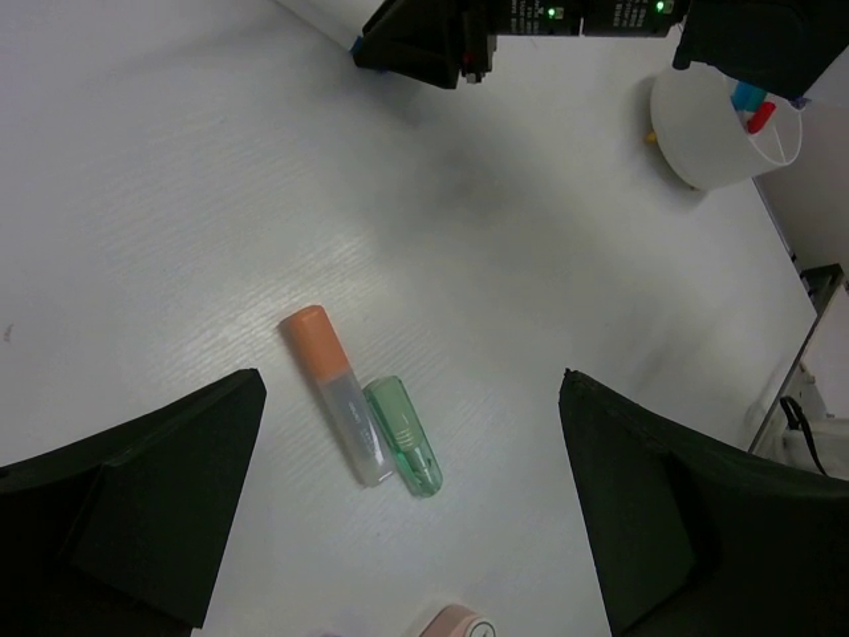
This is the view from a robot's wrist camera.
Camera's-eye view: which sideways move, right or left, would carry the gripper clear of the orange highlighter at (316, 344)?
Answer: right
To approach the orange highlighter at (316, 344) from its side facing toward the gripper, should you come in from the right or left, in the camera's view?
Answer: right
